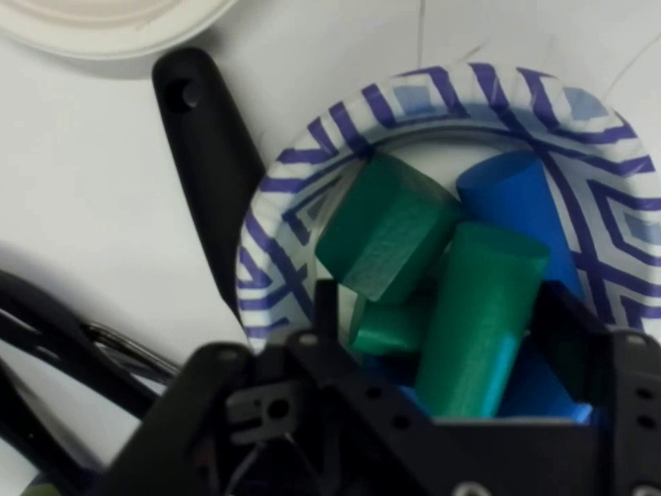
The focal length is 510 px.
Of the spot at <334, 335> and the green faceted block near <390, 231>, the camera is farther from the green faceted block near <390, 231>.
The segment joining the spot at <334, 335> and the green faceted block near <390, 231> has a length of 4.9cm.
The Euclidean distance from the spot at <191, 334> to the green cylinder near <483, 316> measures 14.6cm.
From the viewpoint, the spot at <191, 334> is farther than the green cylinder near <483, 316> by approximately 8.7cm.
